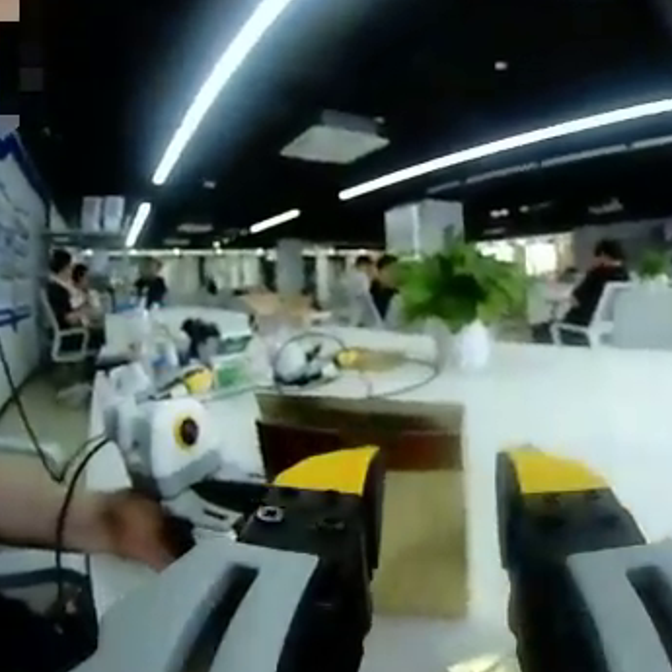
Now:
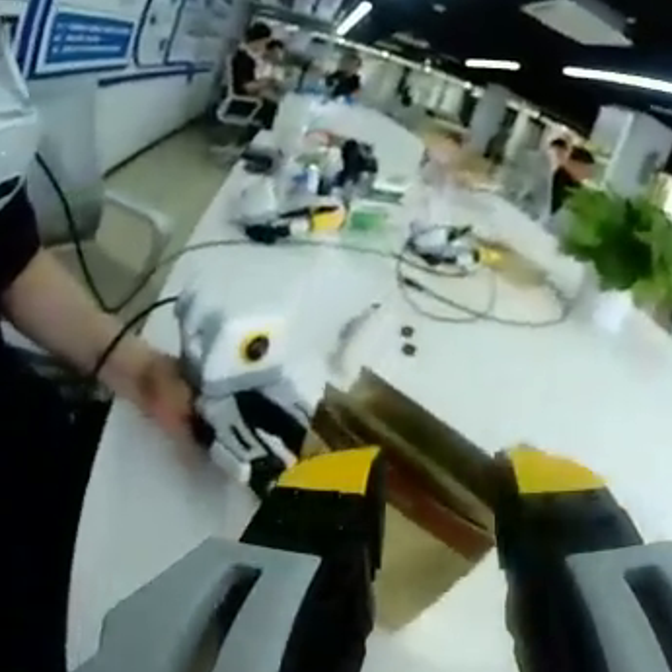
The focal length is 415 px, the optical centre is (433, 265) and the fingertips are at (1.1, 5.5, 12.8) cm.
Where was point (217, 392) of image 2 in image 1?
[174, 490]
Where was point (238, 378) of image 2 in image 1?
[187, 470]
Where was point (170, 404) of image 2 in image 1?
[140, 524]
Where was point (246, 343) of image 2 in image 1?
[178, 427]
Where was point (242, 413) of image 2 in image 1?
[206, 499]
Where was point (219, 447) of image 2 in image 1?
[199, 530]
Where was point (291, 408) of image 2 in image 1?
[245, 478]
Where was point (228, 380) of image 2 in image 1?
[179, 474]
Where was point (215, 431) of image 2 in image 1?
[190, 520]
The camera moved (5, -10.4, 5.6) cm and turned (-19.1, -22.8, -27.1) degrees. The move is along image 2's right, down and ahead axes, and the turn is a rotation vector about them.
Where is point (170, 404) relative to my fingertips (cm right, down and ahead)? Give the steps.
Match in image 1: (140, 524)
Lens distortion: large, but it has little effect on this depth
With the camera's turn undone = (140, 524) rotated by (19.1, 22.8, 27.1) degrees = (318, 251)
Parallax in y = 251 − 404 = -153 px
Pixels from centre = 251 − 265 = -14 px
Depth = (focal length × move down − pixels from centre × move ahead) ÷ parallax = (415 × (-10.4) − (-14) × 5.6) ÷ (-153) = (-4316 − (-78.4)) ÷ (-153) = -4237.6 ÷ (-153) = 27.7 cm
Right of the camera ≈ -21.8 cm
Down from the camera ≈ 11.4 cm
Offset = (right, down, depth) − fingertips = (-21.8, 11.4, 27.7) − (1.1, 5.5, 12.8) = (-22.9, 5.9, 14.9) cm
Between the fingers? no
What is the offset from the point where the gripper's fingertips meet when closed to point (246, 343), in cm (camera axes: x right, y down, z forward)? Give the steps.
Match in image 1: (178, 427)
Lens distortion: large, but it has little effect on this depth
With the camera's turn undone = (178, 427) rotated by (19.1, 22.8, 27.1) degrees = (362, 198)
Parallax in y = 198 − 343 = -145 px
Pixels from centre = 198 − 265 = -67 px
Depth = (focal length × move down − pixels from centre × move ahead) ÷ parallax = (415 × (-10.4) − (-67) × 5.6) ÷ (-145) = (-4316 − (-375.2)) ÷ (-145) = -3940.8 ÷ (-145) = 27.2 cm
Right of the camera ≈ -13.5 cm
Down from the camera ≈ 5.6 cm
Offset = (right, down, depth) − fingertips = (-13.5, 5.6, 27.2) − (1.1, 5.5, 12.8) = (-14.6, 0.1, 14.4) cm
Between the fingers? no
